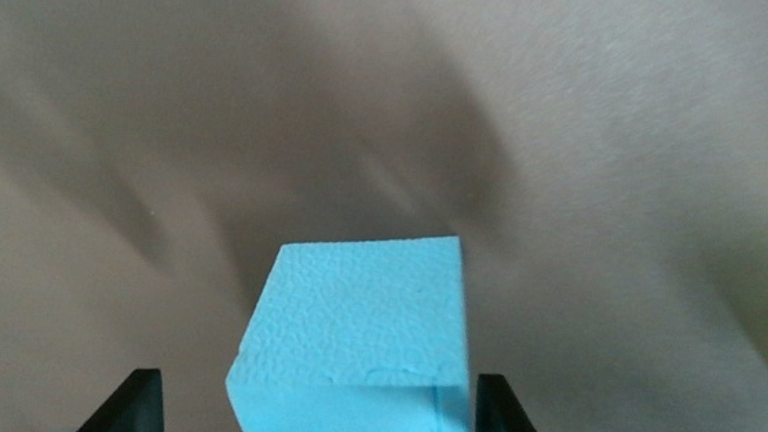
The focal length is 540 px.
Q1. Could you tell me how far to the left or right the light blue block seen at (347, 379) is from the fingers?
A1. Right by 9 mm

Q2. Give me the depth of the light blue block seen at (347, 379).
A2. ~124 mm

